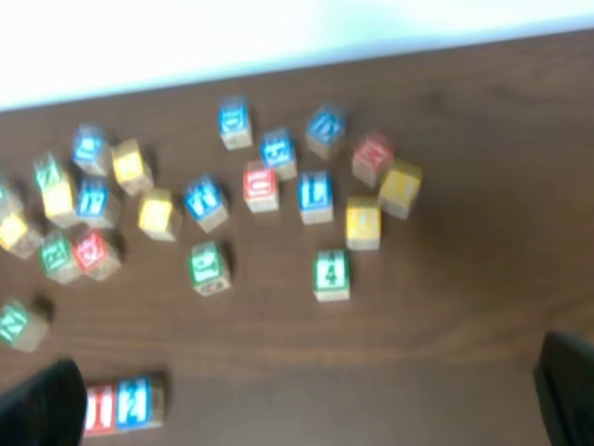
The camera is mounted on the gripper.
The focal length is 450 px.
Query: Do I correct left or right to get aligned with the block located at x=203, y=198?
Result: Left
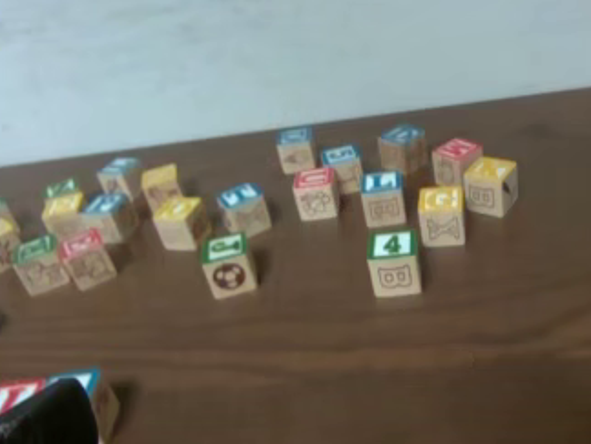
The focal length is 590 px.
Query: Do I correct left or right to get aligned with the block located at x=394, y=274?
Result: Right
